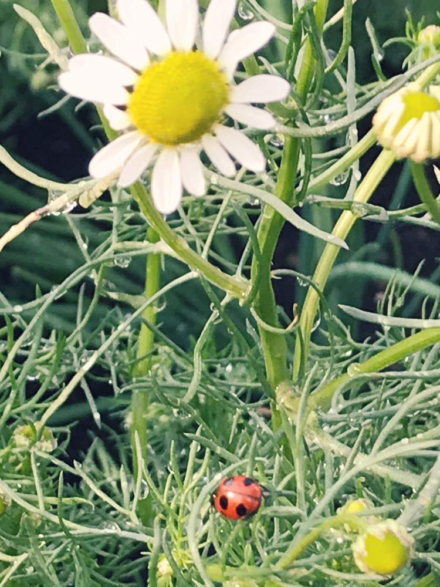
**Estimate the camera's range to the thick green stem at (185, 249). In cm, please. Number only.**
10.8

